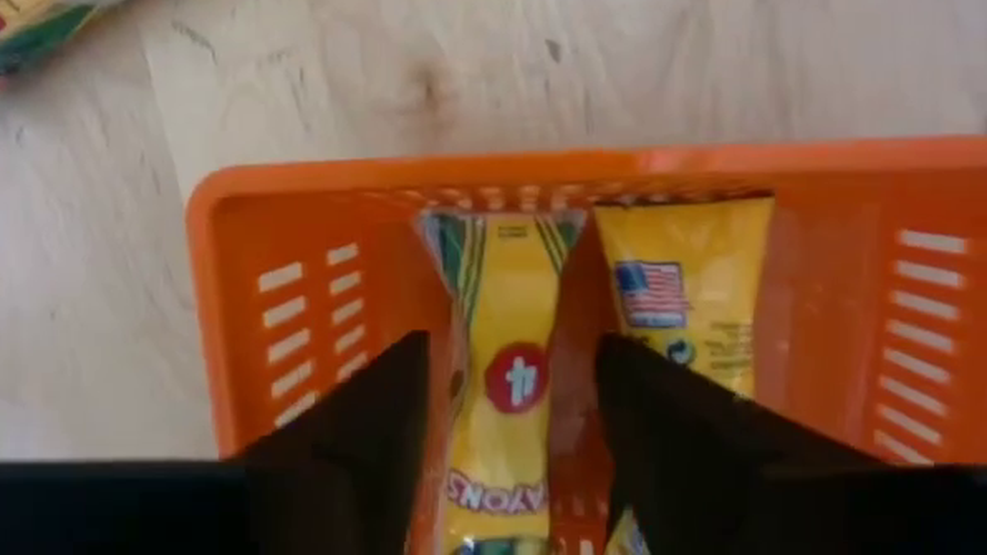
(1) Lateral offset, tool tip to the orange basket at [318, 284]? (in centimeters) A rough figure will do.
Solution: Left 4 centimeters.
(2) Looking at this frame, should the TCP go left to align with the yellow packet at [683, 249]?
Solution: No.
